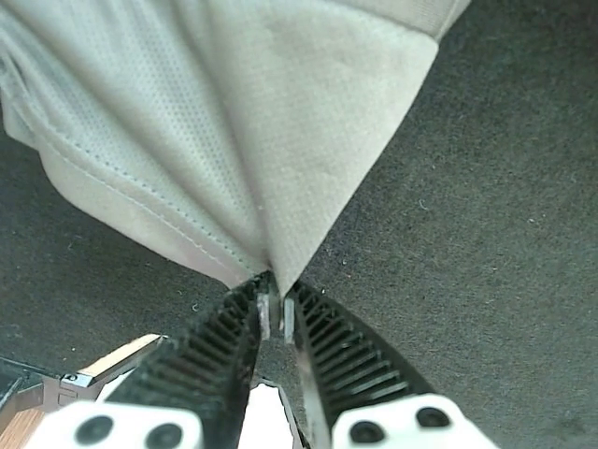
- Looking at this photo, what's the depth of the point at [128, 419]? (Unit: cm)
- 7.4 centimeters.
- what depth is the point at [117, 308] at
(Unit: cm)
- 20.1 centimeters.
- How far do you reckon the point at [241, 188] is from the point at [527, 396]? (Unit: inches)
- 6.9 inches.
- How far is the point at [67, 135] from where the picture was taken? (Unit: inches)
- 5.4 inches.
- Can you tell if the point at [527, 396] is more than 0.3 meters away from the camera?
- No.
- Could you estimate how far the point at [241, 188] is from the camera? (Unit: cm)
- 14.1 centimeters.
